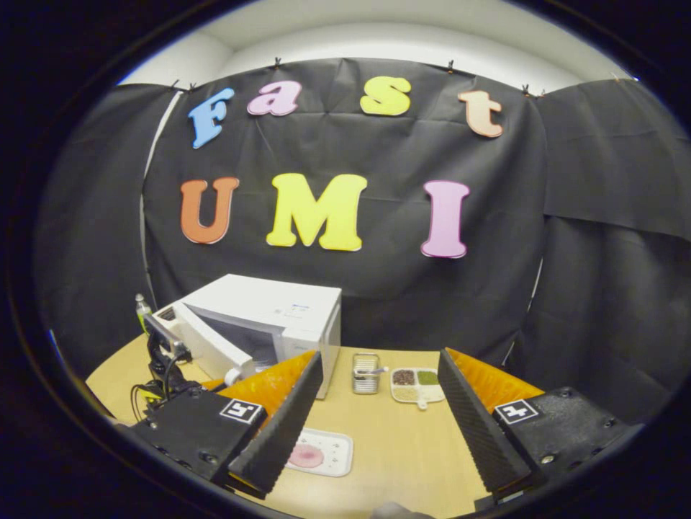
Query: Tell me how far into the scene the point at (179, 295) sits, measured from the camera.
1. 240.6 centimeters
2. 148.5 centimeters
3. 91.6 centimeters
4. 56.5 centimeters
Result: 3. 91.6 centimeters
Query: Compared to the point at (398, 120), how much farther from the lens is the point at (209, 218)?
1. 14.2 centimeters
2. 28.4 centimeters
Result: 1. 14.2 centimeters
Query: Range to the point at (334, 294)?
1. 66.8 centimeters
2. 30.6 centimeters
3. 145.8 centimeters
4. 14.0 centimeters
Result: 1. 66.8 centimeters
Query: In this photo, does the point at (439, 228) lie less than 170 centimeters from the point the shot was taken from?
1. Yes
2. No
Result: 1. Yes
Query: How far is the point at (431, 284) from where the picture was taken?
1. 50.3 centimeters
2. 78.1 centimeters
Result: 2. 78.1 centimeters
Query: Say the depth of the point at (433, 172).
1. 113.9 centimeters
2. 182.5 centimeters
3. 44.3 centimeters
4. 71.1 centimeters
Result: 4. 71.1 centimeters
